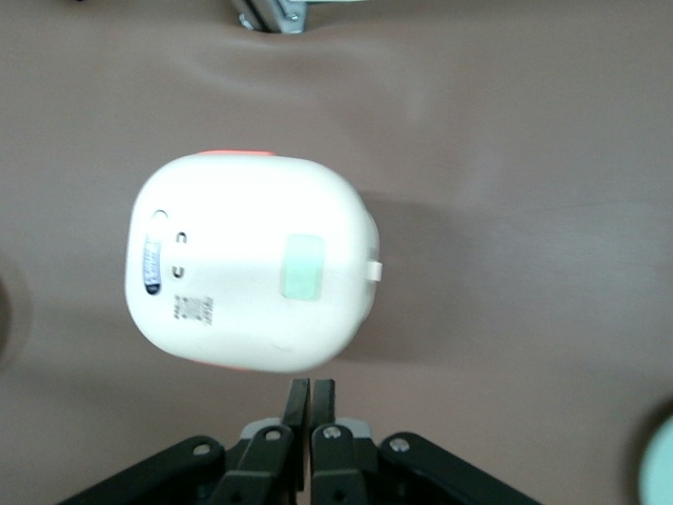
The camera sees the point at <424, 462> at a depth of 9.5 cm.
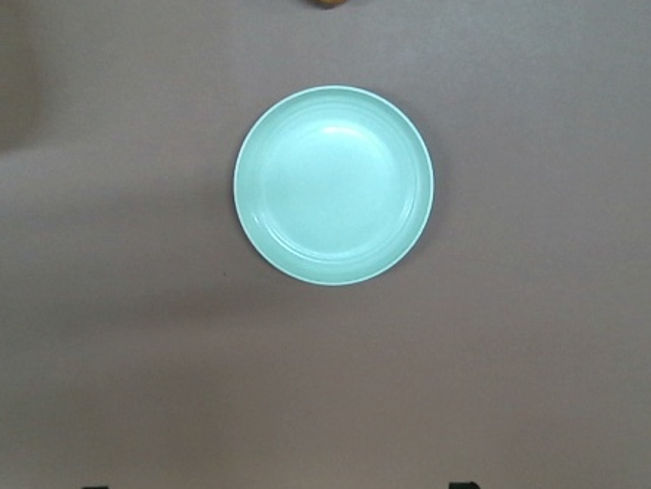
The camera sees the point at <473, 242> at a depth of 59.6 cm.
